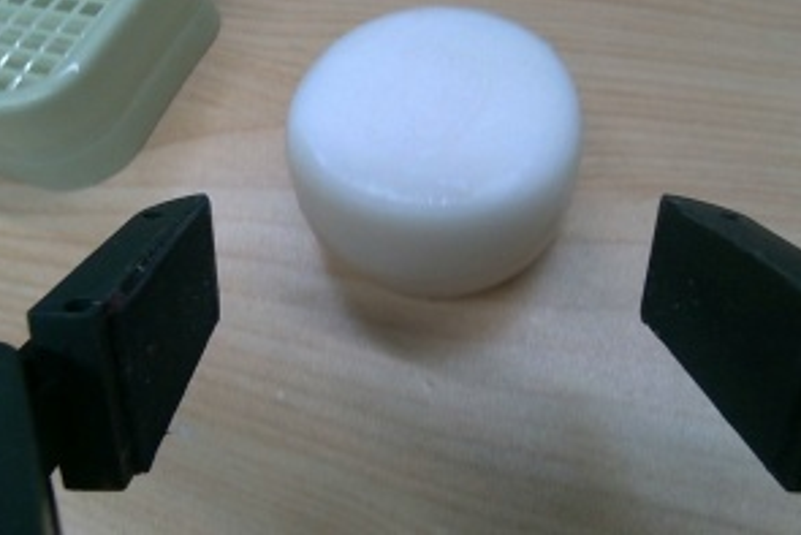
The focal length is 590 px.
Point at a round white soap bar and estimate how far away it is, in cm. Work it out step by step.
Location: (433, 123)
Edge pixels: (289, 152), (576, 152)
Apparent size = 576 - 289 = 287 px
Physical size ≈ 5.9 cm
Distance = focal length * physical size / apparent size = 590 * 5.9 / 287 = 12.1 cm
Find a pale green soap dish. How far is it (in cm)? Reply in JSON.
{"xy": [12, 17], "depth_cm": 19.3}
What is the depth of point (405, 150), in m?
0.117
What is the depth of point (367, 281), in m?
0.143
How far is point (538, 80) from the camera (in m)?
0.125
